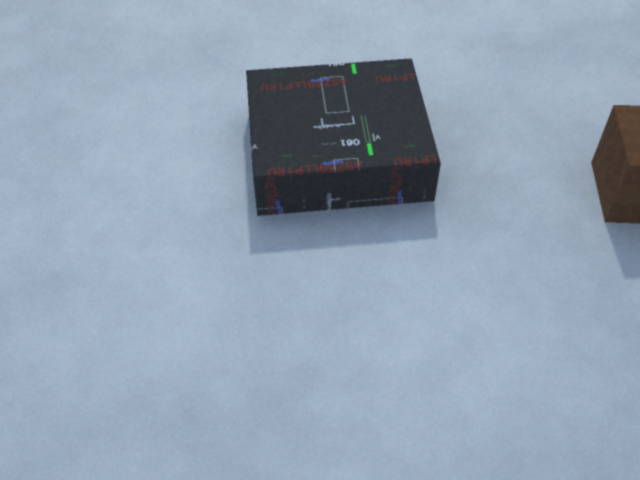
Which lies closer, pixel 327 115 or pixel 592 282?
pixel 592 282

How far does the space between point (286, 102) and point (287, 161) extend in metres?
0.040

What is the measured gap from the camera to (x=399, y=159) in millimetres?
349

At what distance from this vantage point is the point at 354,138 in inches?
14.06

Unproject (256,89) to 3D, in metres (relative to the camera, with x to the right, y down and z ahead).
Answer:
(-0.031, -0.074, 0.379)

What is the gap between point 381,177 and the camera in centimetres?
35.1

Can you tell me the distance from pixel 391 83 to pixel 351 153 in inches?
2.07

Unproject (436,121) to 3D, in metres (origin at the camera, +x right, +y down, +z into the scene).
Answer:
(0.061, -0.062, 0.404)

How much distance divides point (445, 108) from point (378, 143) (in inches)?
2.85

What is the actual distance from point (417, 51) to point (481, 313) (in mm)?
178

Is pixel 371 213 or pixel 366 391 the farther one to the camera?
pixel 371 213

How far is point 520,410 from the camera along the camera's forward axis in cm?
30.2

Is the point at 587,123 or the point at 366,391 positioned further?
the point at 587,123

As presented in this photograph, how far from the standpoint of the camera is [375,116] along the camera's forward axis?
366 mm

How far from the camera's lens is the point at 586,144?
0.392m

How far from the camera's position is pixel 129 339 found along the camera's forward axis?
323 mm

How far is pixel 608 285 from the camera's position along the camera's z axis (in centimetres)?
33.8
